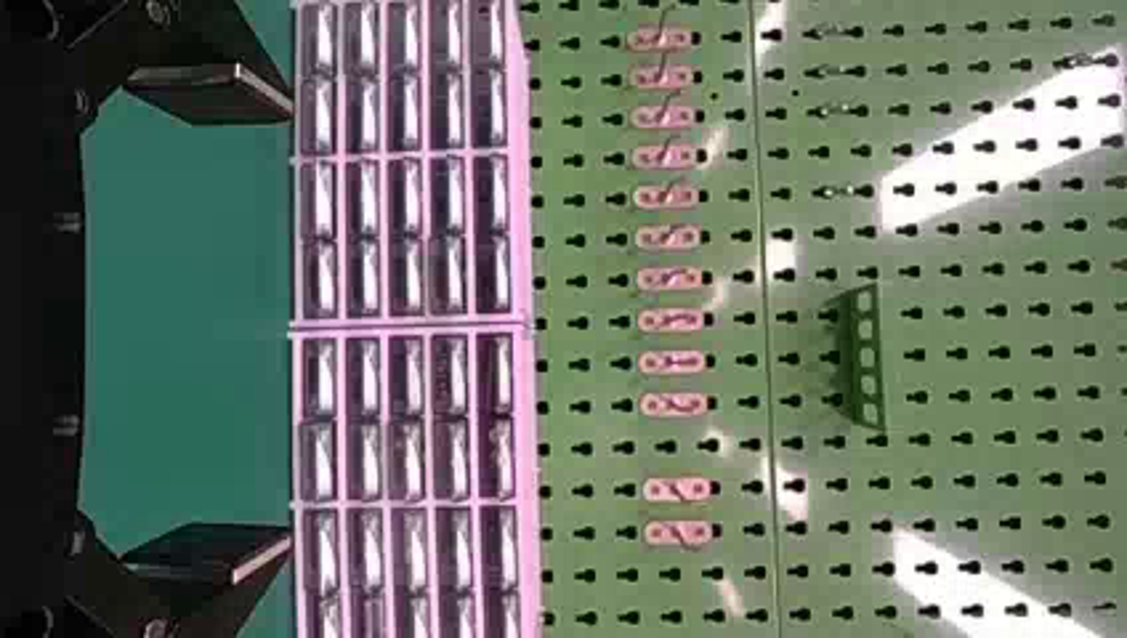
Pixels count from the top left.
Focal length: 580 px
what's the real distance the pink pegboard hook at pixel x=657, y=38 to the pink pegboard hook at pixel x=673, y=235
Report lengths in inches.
~9.5 in.
